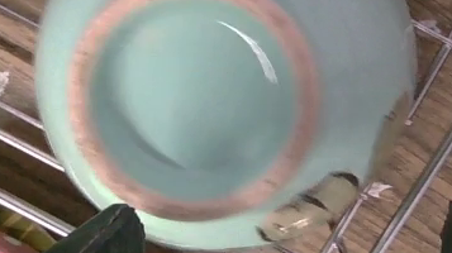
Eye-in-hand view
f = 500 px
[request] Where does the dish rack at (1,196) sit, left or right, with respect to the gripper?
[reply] Left.
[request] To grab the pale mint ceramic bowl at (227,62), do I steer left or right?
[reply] Left.
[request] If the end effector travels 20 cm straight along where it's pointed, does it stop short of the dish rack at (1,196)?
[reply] No.
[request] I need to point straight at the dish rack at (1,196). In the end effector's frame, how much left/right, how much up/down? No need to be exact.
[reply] Left: 11 cm, down: 5 cm.
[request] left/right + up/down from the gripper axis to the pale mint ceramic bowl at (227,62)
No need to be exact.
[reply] Left: 1 cm, up: 3 cm.
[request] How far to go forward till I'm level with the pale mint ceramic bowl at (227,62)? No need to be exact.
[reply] 2 cm.
